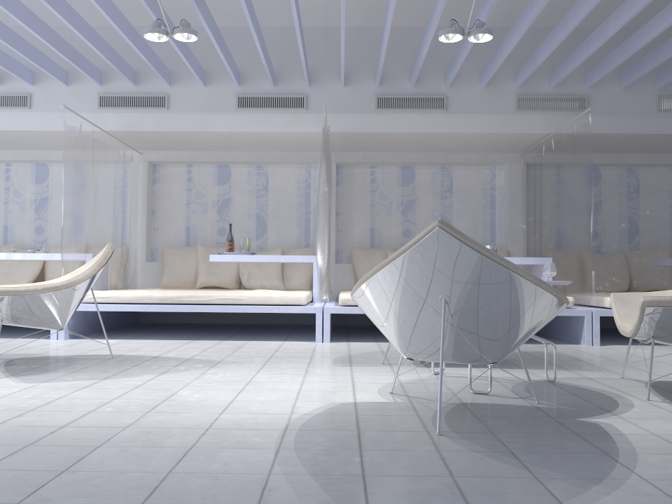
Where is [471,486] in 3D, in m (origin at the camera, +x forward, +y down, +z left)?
(1.62, 0.61, -0.35)

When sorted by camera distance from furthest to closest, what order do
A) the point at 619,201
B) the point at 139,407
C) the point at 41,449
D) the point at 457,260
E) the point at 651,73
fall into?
the point at 619,201, the point at 651,73, the point at 139,407, the point at 457,260, the point at 41,449

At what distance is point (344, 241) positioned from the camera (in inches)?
291

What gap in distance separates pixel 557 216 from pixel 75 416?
4.88 meters

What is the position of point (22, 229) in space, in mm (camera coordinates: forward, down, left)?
(7417, -265, 3760)

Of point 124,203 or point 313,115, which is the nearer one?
point 313,115

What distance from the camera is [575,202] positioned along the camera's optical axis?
18.0ft

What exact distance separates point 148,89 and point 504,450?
542 centimetres

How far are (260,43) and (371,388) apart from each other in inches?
129

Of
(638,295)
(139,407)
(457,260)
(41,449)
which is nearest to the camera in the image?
(41,449)

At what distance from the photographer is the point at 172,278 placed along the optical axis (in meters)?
7.00

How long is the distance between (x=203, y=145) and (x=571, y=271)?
13.4ft

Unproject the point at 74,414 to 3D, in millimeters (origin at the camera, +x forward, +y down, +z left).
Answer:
(2405, 632, 1016)

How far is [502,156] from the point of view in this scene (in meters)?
7.21

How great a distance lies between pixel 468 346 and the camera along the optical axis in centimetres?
240

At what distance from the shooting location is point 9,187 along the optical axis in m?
7.43

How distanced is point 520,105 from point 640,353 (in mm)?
2739

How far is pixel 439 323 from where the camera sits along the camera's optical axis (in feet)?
7.79

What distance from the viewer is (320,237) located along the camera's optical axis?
527 centimetres

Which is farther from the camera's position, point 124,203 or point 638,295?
point 124,203

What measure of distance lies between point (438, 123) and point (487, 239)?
5.86 ft

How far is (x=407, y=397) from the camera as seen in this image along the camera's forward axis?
283 cm

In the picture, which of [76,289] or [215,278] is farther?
[215,278]
